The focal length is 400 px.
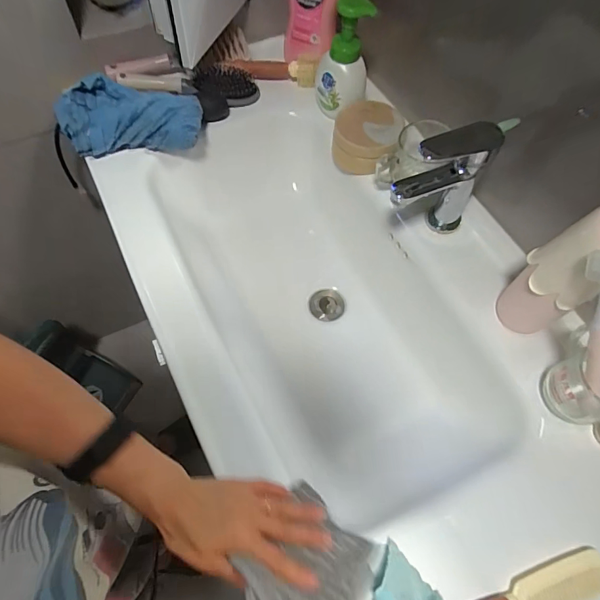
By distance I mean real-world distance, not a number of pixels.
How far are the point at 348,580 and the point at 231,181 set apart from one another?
61.0cm

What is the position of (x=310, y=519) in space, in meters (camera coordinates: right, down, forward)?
(0.009, 0.222, 0.384)

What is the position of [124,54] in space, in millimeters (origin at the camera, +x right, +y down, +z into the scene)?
(-292, -399, 687)

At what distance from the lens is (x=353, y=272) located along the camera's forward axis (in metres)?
0.684

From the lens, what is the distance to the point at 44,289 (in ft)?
3.435

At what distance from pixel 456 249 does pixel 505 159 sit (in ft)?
0.419

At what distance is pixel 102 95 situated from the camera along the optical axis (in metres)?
0.621

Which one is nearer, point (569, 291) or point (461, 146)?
point (569, 291)

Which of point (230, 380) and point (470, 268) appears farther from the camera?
point (470, 268)

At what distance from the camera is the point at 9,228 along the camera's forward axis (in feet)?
2.918

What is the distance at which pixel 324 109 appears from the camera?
27.65 inches

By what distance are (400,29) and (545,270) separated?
46.5 cm

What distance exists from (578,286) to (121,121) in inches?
24.92

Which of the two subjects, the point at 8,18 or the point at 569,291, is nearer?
the point at 569,291

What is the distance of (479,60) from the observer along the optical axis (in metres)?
0.724

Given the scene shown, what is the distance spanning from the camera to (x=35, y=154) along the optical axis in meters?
0.757

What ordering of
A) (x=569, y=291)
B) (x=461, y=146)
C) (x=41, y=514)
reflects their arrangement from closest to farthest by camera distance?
1. (x=41, y=514)
2. (x=569, y=291)
3. (x=461, y=146)

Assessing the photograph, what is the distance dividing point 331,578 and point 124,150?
0.654 metres

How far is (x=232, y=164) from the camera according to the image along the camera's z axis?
71.2cm

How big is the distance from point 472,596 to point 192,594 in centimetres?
97.3

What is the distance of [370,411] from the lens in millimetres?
615

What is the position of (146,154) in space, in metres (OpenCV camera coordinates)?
(-0.251, -0.230, 0.658)

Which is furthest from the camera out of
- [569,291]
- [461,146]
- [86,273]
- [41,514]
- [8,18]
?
[86,273]
